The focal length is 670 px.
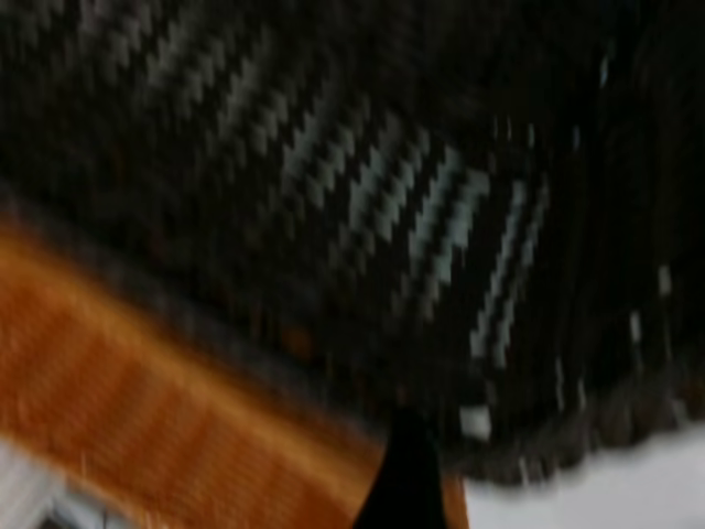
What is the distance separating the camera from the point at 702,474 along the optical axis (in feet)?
0.998
